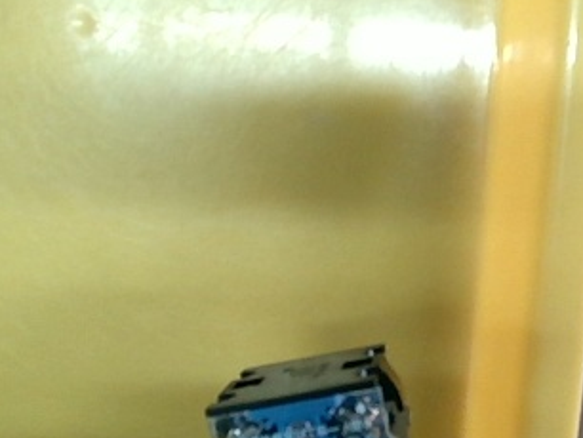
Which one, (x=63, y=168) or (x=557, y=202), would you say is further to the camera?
(x=63, y=168)

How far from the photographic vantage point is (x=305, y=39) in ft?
0.65

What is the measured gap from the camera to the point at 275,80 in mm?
199

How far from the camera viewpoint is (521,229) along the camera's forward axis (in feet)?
0.62

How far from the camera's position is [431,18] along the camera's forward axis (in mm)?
194

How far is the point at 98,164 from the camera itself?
0.21 metres

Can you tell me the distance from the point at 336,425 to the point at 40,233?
11.0cm

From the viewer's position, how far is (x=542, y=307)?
18.3cm

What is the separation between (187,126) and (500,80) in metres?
0.08

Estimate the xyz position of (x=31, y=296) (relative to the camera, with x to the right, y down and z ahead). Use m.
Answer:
(-0.071, 0.021, 0.212)

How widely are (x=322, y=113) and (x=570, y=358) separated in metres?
0.09

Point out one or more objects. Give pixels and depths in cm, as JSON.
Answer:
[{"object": "yellow tray", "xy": [153, 67], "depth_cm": 20.1}]

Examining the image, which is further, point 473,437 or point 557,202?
point 473,437

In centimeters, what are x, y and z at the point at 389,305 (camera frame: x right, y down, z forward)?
(2.8, 2.5, 20.8)

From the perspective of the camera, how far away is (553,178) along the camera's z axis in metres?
0.18

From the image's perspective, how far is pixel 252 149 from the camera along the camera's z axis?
20.3 centimetres

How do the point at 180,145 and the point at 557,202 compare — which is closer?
the point at 557,202

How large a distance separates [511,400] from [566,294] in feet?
0.12
